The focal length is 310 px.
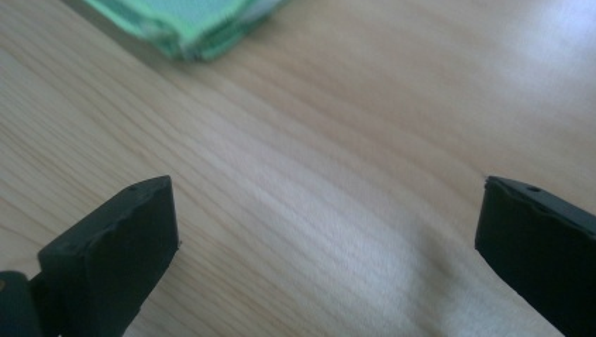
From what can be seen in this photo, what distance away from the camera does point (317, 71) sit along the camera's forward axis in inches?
5.93

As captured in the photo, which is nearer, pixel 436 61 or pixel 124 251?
pixel 124 251

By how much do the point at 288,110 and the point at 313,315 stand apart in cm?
8.5

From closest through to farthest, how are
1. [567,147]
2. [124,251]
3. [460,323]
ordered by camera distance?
[124,251], [460,323], [567,147]

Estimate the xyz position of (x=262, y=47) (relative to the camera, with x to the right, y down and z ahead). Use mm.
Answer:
(-18, -63, 159)

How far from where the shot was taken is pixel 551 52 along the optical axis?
0.509ft

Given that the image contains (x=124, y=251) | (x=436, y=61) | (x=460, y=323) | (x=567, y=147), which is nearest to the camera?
(x=124, y=251)

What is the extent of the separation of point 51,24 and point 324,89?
6.17 inches

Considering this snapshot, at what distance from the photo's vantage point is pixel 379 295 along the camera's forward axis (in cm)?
10.6

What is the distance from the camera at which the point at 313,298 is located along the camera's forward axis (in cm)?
10.5

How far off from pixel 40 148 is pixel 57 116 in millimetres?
17

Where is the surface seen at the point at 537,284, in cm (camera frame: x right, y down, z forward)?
(5.5, 2.7, 7.0)

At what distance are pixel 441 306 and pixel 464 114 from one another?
0.275ft

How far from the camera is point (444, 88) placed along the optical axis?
14.6 centimetres

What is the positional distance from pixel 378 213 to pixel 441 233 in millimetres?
24

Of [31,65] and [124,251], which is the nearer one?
[124,251]

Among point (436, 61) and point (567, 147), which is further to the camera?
point (436, 61)

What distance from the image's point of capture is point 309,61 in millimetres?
154

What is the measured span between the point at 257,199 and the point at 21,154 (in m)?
0.105

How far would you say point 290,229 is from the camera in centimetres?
11.6

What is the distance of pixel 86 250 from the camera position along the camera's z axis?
0.176 feet

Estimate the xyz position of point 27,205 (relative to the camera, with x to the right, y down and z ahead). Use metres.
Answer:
(-0.107, 0.014, 0.120)

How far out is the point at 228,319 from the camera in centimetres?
10.2
